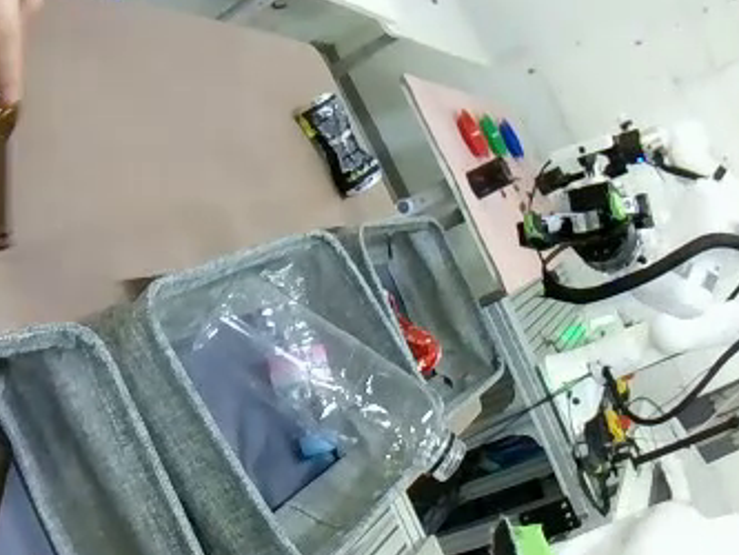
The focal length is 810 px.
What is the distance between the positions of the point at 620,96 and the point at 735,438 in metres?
1.40

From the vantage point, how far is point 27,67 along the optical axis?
2.026ft

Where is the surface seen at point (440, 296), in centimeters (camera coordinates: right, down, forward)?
(9.3, 2.4, 105.1)

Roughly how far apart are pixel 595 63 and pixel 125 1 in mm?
2719

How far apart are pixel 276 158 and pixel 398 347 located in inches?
12.26

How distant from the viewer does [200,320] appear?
65.3 centimetres

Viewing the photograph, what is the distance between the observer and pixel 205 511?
1.631 ft

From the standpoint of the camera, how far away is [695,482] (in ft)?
10.15

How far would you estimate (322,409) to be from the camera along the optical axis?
0.66 m

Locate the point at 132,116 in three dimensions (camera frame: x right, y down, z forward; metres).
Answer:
(-0.216, -0.152, 0.715)

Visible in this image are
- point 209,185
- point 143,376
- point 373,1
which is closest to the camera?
point 143,376

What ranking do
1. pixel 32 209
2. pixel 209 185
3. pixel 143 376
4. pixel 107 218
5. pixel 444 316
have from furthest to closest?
1. pixel 444 316
2. pixel 209 185
3. pixel 107 218
4. pixel 32 209
5. pixel 143 376

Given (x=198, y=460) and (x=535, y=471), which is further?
(x=535, y=471)

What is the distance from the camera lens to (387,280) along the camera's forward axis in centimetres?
103.1

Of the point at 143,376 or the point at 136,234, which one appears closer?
the point at 143,376

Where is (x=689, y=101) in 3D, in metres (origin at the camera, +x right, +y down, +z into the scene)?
(1.292, -0.714, 3.024)

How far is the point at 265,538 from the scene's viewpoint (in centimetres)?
49.1

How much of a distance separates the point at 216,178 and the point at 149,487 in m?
0.42

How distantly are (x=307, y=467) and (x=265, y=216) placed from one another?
0.921 ft

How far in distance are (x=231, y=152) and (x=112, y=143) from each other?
193mm

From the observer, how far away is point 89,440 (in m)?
0.45

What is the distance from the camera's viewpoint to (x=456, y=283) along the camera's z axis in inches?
41.38
